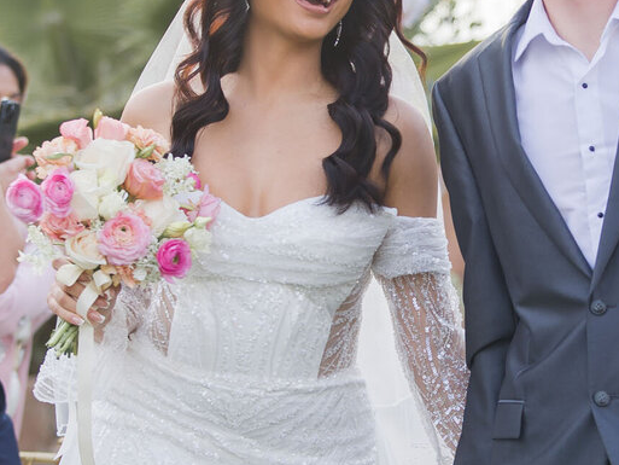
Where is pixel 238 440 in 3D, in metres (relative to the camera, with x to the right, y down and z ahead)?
(-0.16, 0.48, 3.54)

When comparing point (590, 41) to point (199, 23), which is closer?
point (590, 41)

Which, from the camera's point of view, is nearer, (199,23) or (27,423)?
(199,23)

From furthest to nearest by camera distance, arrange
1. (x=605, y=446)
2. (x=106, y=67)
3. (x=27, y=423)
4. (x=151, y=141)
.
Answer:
(x=27, y=423)
(x=106, y=67)
(x=151, y=141)
(x=605, y=446)

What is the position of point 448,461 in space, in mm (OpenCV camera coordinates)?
(355, 587, 3870)

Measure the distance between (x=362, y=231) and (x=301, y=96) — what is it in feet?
1.53

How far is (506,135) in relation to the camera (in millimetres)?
2916

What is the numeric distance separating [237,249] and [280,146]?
1.10 feet

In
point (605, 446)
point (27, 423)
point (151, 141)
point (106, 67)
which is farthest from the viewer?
point (27, 423)

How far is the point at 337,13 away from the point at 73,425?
1193 millimetres

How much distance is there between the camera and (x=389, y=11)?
395 cm

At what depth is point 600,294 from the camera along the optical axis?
9.07ft

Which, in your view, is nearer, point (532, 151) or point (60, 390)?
point (532, 151)

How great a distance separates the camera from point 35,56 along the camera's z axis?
7768 millimetres

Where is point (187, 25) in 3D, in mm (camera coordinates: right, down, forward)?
(-316, -538, 3980)

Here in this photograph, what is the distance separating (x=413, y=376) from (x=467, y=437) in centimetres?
80

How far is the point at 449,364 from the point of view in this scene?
3.77 m

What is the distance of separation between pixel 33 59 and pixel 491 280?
5.21 meters

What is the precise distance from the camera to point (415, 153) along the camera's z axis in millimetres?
3827

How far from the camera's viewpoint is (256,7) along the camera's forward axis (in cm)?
389

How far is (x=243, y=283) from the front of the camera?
11.8 feet

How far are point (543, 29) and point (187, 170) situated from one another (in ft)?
2.96

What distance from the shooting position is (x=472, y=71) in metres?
3.07
